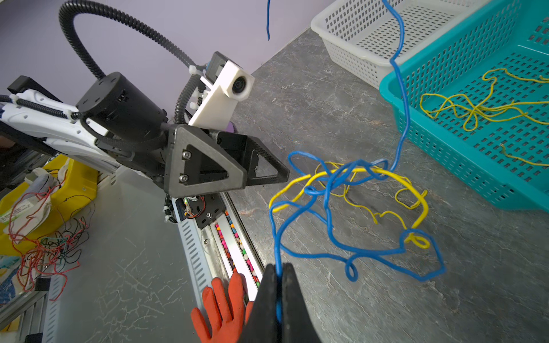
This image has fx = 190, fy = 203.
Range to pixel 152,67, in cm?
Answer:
54.3 centimetres or so.
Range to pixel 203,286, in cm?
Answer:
36.6 centimetres or so.
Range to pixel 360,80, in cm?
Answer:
46.9 centimetres or so.
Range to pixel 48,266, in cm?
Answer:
52.1 centimetres or so.
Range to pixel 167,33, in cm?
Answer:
50.8 centimetres or so.
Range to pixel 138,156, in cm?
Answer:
26.3 centimetres or so.
